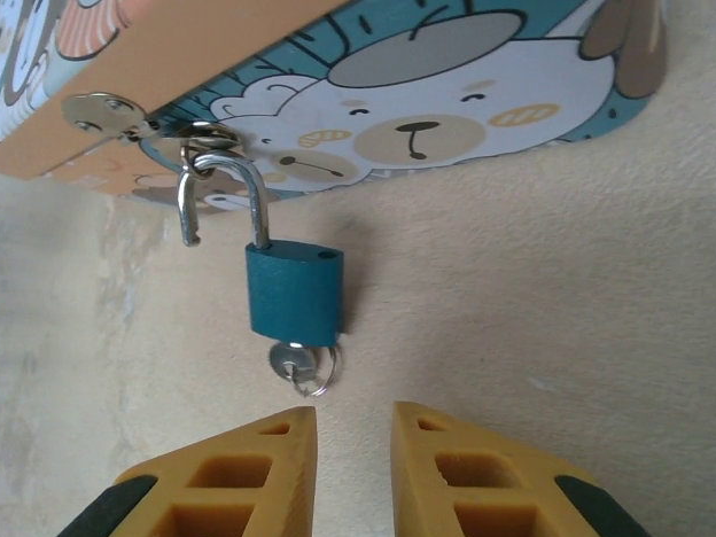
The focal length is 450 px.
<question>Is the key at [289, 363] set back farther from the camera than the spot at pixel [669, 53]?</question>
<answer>yes</answer>
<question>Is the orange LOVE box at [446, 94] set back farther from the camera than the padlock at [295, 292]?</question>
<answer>no</answer>
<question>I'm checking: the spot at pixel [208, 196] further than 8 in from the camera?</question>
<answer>no</answer>
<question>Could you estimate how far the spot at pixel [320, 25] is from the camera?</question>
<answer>roughly 0.062 m</answer>
